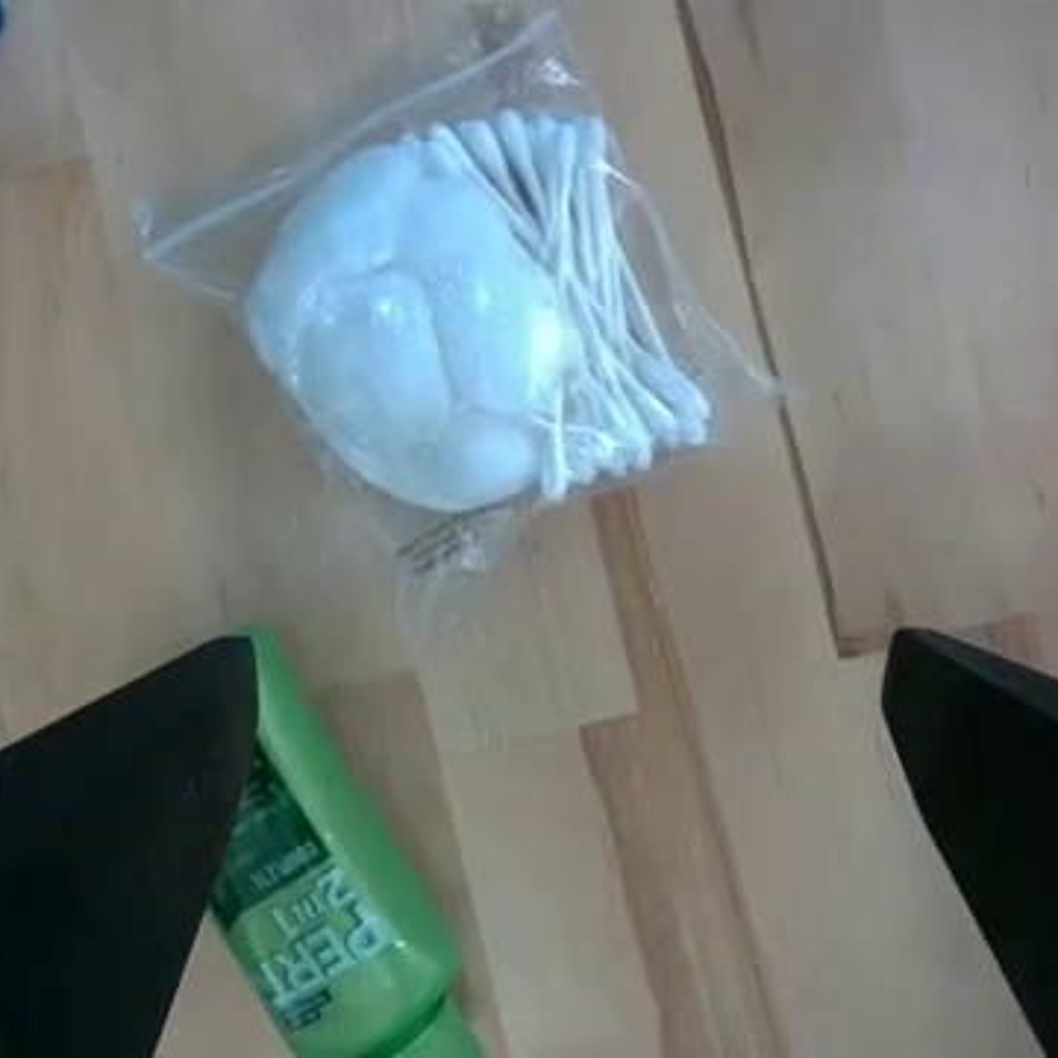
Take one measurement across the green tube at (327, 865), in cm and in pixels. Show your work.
True span ≈ 3.5 cm
Edge pixels: (221, 930), (389, 829)
Apparent span = sqrt((389 - 221)^2 + (930 - 829)^2) = 196 px
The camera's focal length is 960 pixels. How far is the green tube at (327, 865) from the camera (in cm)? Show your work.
Depth = focal length * true span / apparent span = 960 * 3.5 / 196 = 17.1 cm
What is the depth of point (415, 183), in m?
0.183
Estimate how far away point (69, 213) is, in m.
0.203
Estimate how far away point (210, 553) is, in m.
0.201
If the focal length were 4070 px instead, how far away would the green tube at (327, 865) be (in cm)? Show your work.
Depth = focal length * true span / apparent span = 4070 * 3.5 / 196 = 72.7 cm
